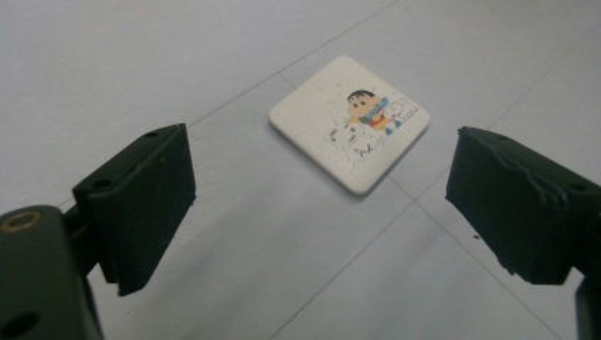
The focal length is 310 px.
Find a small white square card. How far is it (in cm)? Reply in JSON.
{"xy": [349, 119], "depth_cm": 14.1}
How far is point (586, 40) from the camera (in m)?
0.180
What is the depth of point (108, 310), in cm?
10.8
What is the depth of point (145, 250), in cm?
7.4
